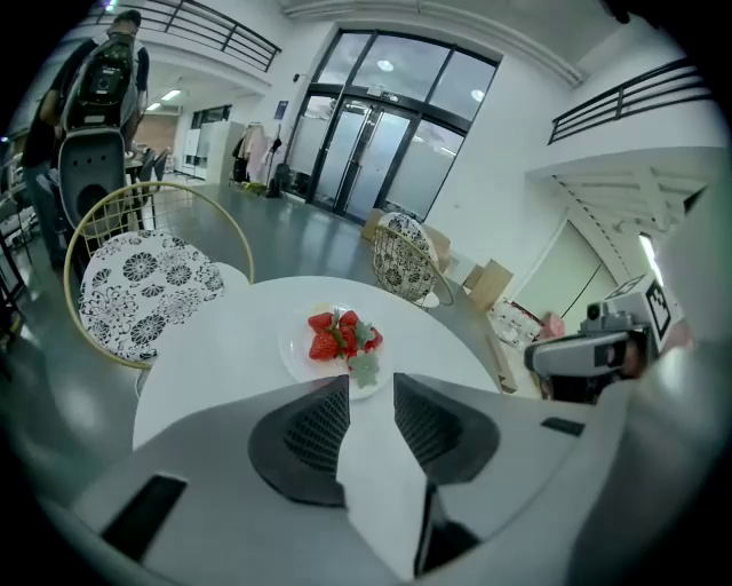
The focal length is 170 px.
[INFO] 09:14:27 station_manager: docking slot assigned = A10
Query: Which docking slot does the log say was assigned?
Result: Slot A10
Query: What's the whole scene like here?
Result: This is a bright indoor space with white walls, a grey floor and tall glass doors at the back. A round white table with a plate of red fruit sits in front of the gripper, with patterned chairs around it. Someone wearing a backpack stands on the left, and railings run along an upper level.
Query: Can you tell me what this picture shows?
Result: A gripper reaches over a round white table holding a plate of red strawberries with green leafy pieces.
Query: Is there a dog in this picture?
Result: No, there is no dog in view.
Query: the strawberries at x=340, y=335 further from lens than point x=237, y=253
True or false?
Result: False.
